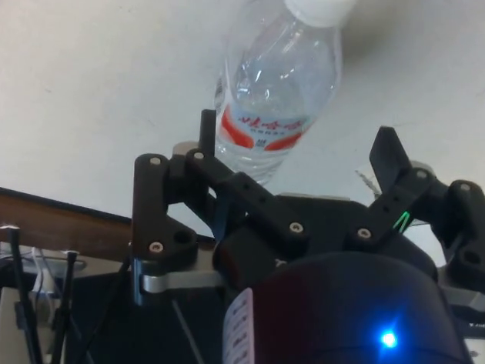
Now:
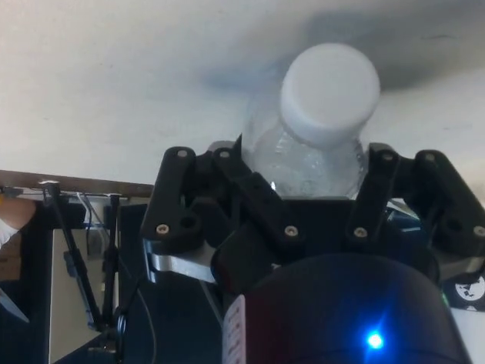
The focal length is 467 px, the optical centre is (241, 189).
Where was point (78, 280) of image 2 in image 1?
[26, 333]
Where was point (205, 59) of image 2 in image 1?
[208, 9]
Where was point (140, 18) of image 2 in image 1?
out of view
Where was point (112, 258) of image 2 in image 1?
[65, 314]
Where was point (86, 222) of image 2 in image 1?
[36, 288]
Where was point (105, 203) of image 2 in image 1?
[58, 270]
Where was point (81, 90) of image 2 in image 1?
[94, 48]
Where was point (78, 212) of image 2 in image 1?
[27, 281]
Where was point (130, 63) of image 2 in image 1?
[145, 11]
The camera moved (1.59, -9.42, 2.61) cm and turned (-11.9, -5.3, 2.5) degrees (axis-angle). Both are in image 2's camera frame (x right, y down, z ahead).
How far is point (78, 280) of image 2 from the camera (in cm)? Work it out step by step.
Match in image 1: (26, 333)
Lens distortion: small
Without the rotation = (26, 333) rotated by (11.9, 5.3, -2.5) degrees = (88, 236)
Disparity in y = 236 − 280 = -44 px
Pixels from centre = 236 − 189 = 47 px
Depth = (focal length × move down − pixels from centre × move ahead) ÷ disparity = (467 × (-9.42) − 47 × 2.61) ÷ (-44) = (-4399.14 − 122.67) ÷ (-44) = -4521.81 ÷ (-44) = 102.8 cm
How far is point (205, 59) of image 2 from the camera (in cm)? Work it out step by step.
Match in image 1: (208, 9)
Lens distortion: small
Without the rotation = (208, 9) rotated by (11.9, 5.3, -2.5) degrees = (239, -112)
Disparity in y = -112 − 59 = -171 px
Pixels from centre = -112 − 189 = -301 px
Depth = (focal length × move down − pixels from centre × move ahead) ÷ disparity = (467 × (-9.42) − (-301) × 2.61) ÷ (-171) = (-4399.14 − (-785.61)) ÷ (-171) = -3613.53 ÷ (-171) = 21.1 cm
